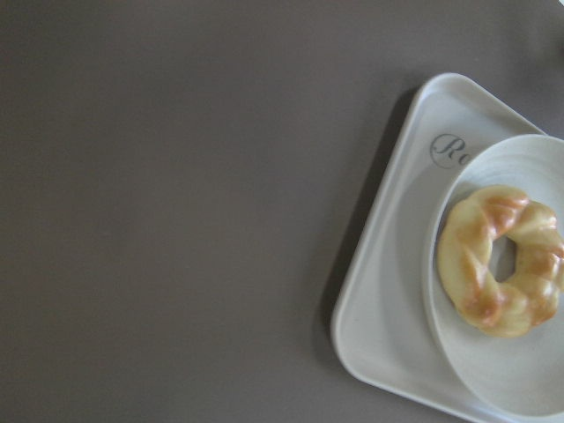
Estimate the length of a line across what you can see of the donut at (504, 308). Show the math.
True size ~ 10.7 cm
Opposite edges: (500, 185), (500, 336)
Size in the image = 336 - 185 = 151 px
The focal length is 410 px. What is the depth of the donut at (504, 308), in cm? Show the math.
Depth = focal length * true size / size in the image = 410 * 10.7 / 151 = 29.1 cm
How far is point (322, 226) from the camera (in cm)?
26.1
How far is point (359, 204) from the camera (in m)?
0.270
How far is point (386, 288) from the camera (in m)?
0.272
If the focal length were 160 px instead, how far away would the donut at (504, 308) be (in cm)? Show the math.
Depth = focal length * true size / size in the image = 160 * 10.7 / 151 = 11.3 cm
